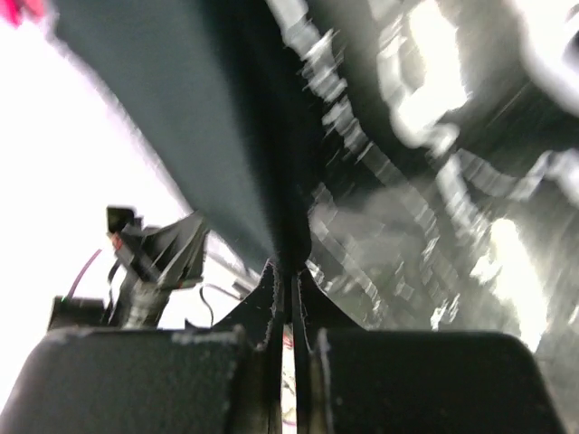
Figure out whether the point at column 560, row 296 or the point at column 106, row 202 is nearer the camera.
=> The point at column 560, row 296
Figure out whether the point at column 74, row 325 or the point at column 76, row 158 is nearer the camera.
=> The point at column 74, row 325
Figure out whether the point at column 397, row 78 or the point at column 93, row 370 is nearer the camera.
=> The point at column 93, row 370
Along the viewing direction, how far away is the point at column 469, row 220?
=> 11.6 centimeters
